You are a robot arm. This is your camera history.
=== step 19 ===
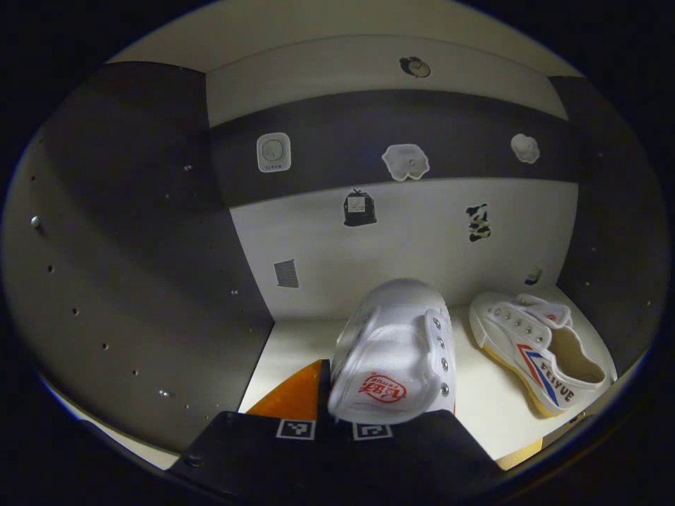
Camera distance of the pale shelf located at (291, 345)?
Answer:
27.4 centimeters.
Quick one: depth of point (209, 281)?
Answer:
18.3 centimeters.
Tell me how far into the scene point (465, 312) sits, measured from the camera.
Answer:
27.4 centimeters.
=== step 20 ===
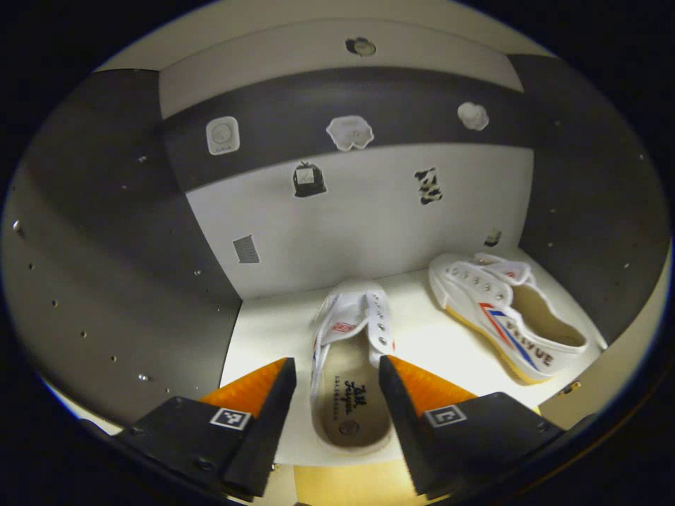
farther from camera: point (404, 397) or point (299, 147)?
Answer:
Point (299, 147).
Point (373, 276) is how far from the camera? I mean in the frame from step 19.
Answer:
26.5 centimeters.
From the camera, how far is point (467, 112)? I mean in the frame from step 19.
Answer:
15.6 centimeters.
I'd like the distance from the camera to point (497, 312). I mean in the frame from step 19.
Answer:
20.2 centimeters.
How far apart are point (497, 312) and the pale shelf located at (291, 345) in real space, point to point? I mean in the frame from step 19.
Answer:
26.5 centimeters.
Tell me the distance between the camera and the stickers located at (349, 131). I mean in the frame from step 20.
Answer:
19.9 centimeters.
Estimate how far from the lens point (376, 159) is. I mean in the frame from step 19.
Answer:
19.8 centimeters.
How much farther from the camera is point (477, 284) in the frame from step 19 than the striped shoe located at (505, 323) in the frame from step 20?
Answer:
9.1 centimeters.
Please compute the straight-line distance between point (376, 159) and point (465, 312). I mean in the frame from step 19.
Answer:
25.8 centimeters.
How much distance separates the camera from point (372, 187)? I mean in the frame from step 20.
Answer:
23.7 centimeters.
